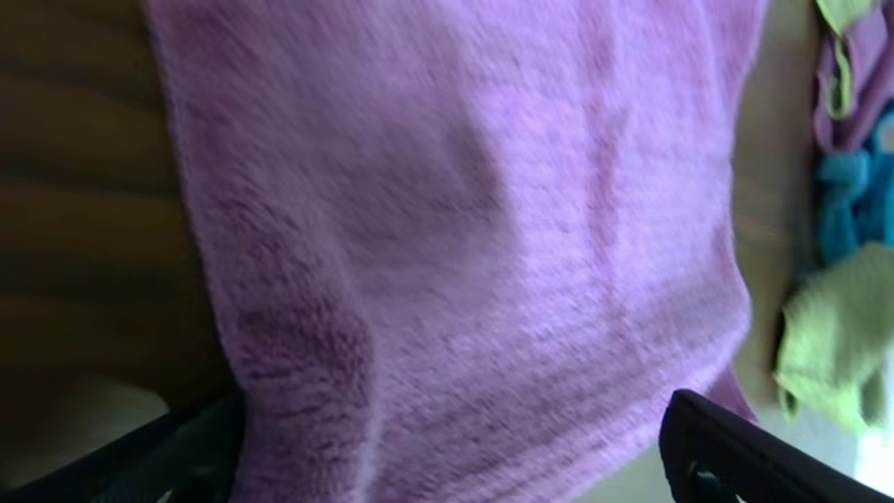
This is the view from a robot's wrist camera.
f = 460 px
**Moving forward 2 cm along where it's aimed, does the hand stay short of the purple cloth at column 457, row 173?**
Yes.

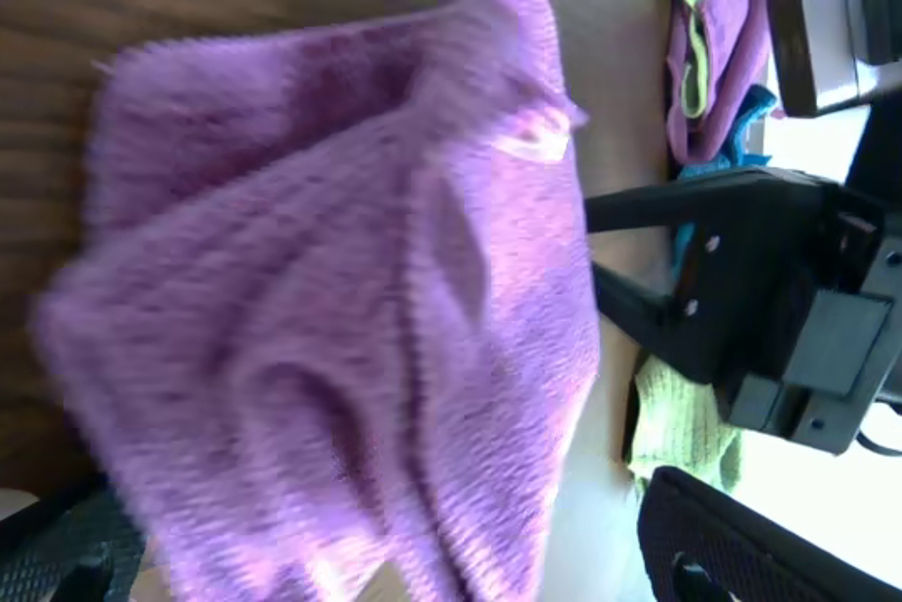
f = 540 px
**Moving forward 50 cm along where it's aimed, does the hand stay short of the purple cloth at column 745, row 61?**
No.

